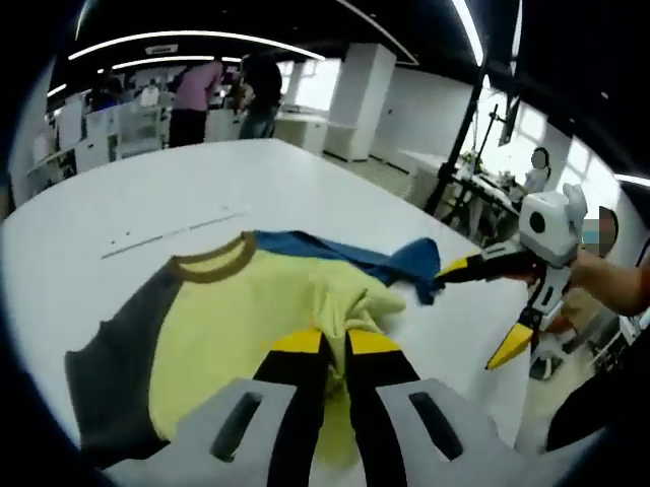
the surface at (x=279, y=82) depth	1.65 m
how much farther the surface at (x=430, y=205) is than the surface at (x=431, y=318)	0.50 m
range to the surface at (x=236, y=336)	0.18 m
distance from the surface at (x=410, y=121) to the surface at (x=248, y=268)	4.94 m
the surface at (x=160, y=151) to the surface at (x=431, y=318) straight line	0.96 m
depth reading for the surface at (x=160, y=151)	0.57 m
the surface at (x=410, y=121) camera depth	4.03 m
